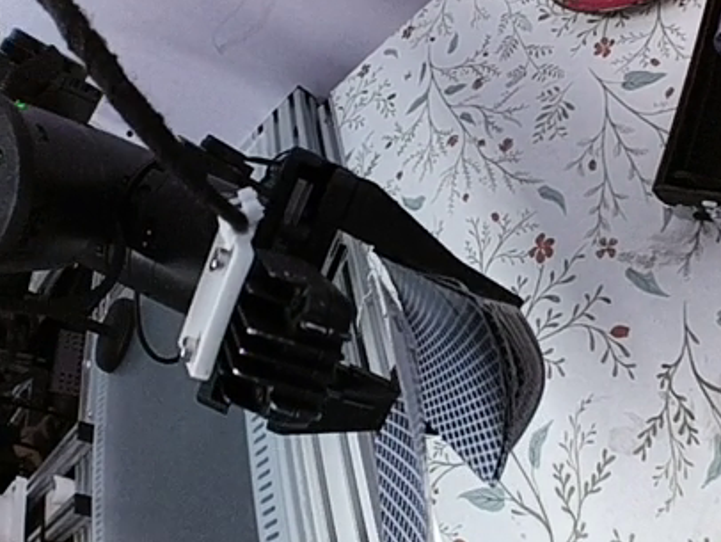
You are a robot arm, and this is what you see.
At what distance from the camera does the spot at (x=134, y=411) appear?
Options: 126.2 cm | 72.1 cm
72.1 cm

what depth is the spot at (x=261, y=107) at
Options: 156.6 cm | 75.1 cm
75.1 cm

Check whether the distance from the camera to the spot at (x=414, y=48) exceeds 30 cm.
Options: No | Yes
Yes

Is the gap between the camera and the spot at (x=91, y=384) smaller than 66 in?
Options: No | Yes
Yes

